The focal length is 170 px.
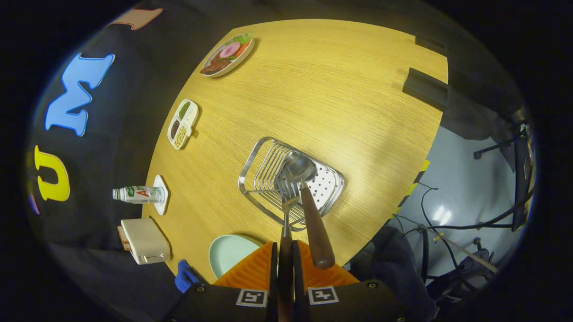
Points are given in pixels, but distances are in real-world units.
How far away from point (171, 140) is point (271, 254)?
566 millimetres

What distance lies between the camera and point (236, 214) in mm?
318

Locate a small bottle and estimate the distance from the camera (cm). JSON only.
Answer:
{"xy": [139, 194], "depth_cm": 38.7}

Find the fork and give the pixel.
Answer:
[288, 193]

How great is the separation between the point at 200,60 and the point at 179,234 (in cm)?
79.6

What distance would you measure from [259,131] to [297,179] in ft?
0.483

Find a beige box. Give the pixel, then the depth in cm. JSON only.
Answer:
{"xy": [146, 241], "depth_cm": 37.5}

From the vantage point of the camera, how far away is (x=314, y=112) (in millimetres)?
287

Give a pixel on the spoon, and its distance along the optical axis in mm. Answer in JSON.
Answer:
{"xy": [300, 167], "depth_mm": 249}

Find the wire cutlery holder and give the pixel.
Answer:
(252, 164)

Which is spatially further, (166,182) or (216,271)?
(166,182)

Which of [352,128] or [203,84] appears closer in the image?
[352,128]

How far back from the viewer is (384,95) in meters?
0.229

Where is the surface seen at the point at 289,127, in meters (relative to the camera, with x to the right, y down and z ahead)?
(0.006, -0.068, 0.304)

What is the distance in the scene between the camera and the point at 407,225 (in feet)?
2.392

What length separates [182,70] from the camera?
0.541 metres

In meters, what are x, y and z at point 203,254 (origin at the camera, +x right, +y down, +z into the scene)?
(-0.214, 0.272, 0.349)

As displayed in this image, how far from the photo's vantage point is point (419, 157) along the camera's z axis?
187mm

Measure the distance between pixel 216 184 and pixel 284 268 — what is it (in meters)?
0.309

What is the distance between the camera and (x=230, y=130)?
1.236 ft

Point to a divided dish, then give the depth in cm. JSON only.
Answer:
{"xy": [182, 123], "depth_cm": 47.8}

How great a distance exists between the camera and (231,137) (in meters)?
0.370

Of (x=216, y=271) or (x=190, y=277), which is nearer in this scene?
(x=216, y=271)
